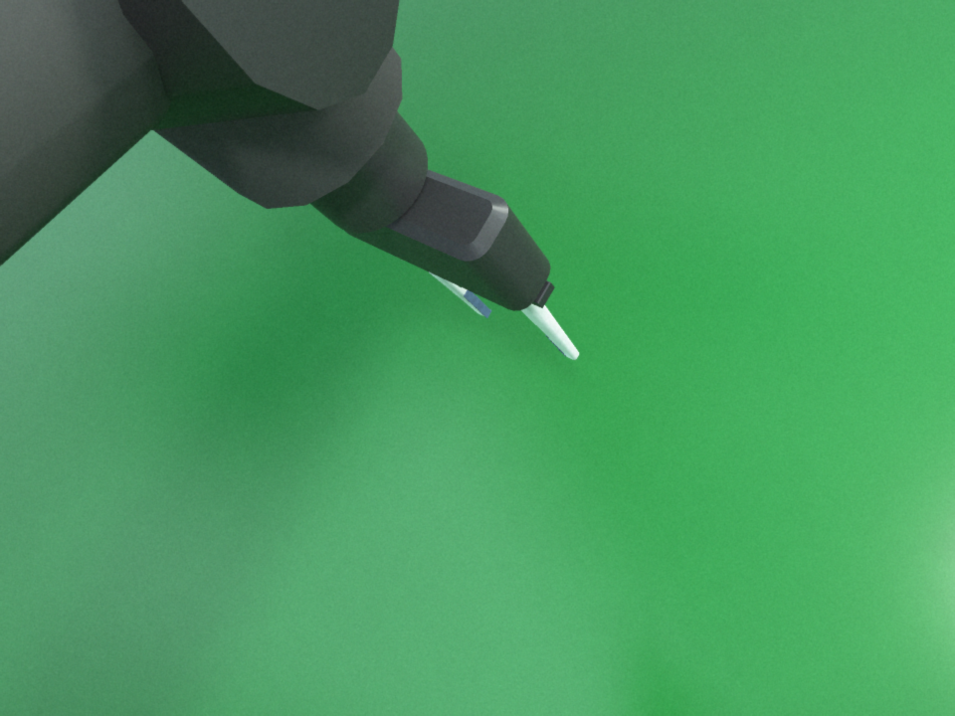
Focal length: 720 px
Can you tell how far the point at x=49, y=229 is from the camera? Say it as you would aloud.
one hundred twenty-three centimetres
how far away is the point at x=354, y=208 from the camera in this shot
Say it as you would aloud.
twenty-four centimetres
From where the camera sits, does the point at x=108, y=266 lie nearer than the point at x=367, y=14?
no
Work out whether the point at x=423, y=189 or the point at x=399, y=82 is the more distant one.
the point at x=423, y=189
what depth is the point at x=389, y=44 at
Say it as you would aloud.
eighteen centimetres
